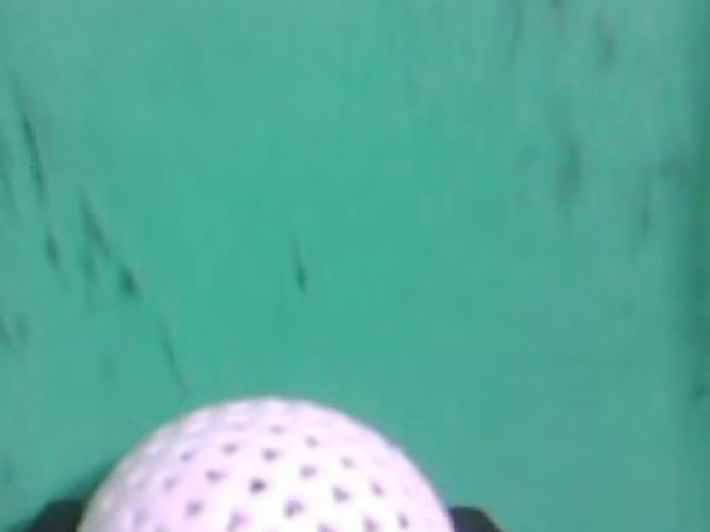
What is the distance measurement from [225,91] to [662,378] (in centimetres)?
6.7

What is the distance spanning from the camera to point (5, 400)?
0.132m

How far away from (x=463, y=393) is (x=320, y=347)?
2.0cm

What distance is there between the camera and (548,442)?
13.9cm

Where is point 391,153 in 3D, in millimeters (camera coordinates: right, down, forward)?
(5, -14, 130)

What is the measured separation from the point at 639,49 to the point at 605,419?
4.7 cm

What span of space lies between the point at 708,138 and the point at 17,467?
98 millimetres

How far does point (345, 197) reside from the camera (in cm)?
13.0

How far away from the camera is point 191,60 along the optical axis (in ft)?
0.411

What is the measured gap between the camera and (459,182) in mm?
131

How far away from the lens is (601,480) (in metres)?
0.141

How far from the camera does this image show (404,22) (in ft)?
0.416

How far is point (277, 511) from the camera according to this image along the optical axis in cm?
10.2

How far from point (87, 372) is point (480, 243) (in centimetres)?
5.3

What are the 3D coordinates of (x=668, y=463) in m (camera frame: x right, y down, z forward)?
(0.041, 0.026, 0.141)

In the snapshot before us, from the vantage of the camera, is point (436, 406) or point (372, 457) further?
point (436, 406)

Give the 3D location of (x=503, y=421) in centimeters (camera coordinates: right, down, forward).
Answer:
(1.9, 2.0, 13.8)

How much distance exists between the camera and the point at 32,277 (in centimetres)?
12.9

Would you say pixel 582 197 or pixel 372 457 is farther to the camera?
pixel 582 197
